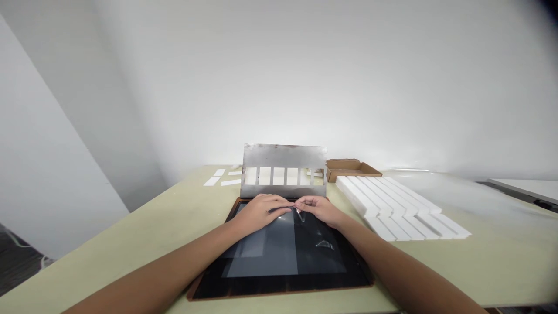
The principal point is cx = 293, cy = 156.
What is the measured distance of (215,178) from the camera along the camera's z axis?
596 millimetres

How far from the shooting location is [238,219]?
298 millimetres

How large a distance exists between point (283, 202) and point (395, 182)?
520mm

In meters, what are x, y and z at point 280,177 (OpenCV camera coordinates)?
(-0.045, 0.095, 0.469)

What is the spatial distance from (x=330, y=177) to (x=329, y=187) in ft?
0.205

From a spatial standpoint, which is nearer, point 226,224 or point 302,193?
point 226,224

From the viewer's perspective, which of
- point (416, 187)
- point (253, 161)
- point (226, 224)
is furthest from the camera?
point (416, 187)

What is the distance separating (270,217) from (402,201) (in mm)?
436

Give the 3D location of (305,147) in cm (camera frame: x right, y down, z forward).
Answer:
(3.9, -3.9, 48.1)

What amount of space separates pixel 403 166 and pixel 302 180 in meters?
0.725

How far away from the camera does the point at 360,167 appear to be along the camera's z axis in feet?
2.593

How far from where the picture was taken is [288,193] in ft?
1.518

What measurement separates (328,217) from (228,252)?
0.762 ft

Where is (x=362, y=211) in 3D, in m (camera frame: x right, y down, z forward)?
(0.210, 0.223, 0.422)

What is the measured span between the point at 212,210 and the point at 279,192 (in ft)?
0.664

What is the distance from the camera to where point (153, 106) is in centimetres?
62.6

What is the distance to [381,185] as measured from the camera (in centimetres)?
54.7

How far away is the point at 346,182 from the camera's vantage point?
0.555m

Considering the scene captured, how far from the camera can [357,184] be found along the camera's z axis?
0.544m

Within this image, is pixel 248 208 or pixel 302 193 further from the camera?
pixel 302 193

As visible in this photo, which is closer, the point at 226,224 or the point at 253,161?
the point at 226,224

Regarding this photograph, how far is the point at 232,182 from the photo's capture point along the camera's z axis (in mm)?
574

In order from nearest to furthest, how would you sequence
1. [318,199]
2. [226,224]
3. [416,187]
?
[226,224]
[318,199]
[416,187]
